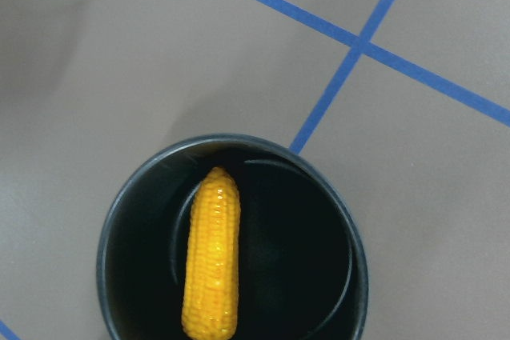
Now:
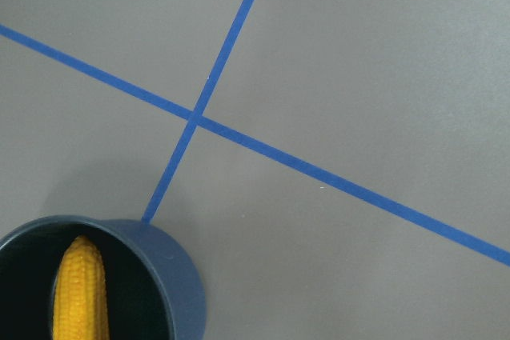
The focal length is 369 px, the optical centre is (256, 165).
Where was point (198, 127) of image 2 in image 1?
[362, 55]
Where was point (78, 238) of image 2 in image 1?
[215, 168]
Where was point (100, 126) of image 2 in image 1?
[242, 47]
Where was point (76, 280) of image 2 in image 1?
[217, 213]
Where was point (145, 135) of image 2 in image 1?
[296, 60]
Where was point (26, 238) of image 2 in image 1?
[178, 157]
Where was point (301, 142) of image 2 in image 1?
[498, 81]
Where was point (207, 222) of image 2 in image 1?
[365, 166]
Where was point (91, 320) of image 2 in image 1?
[230, 259]
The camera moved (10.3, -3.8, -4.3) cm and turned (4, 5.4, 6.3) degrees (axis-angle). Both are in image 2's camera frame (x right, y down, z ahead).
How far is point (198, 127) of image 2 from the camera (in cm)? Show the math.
In image 1: (362, 55)
Lens distortion: small
Corrected for the turn = (362, 55) rotated by (-4, -5.4, -6.3) degrees = (313, 76)
Shift in x = 313 - 198 = 115 px
Pixels from centre = 313 - 256 = 57 px
Depth = (focal length * move right - pixels from centre * move ahead) / shift = (369 * 10.3 - 57 * (-4.3)) / 115 = (3800.7 - (-245.1)) / 115 = 4045.8 / 115 = 35.2 cm
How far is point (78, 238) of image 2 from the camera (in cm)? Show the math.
In image 1: (215, 168)
Lens distortion: small
Corrected for the turn = (215, 168) rotated by (-4, -5.4, -6.3) degrees = (181, 201)
Shift in x = 181 - 78 = 103 px
Pixels from centre = 181 - 256 = -75 px
Depth = (focal length * move right - pixels from centre * move ahead) / shift = (369 * 10.3 - (-75) * (-4.3)) / 103 = (3800.7 - 322.5) / 103 = 3478.2 / 103 = 33.8 cm
